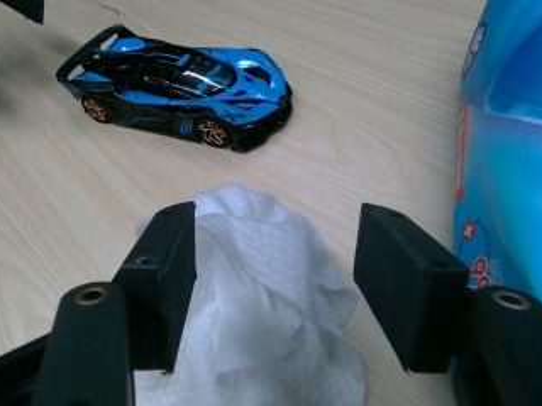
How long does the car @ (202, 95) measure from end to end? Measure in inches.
6.0
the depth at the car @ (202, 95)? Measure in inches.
8.3
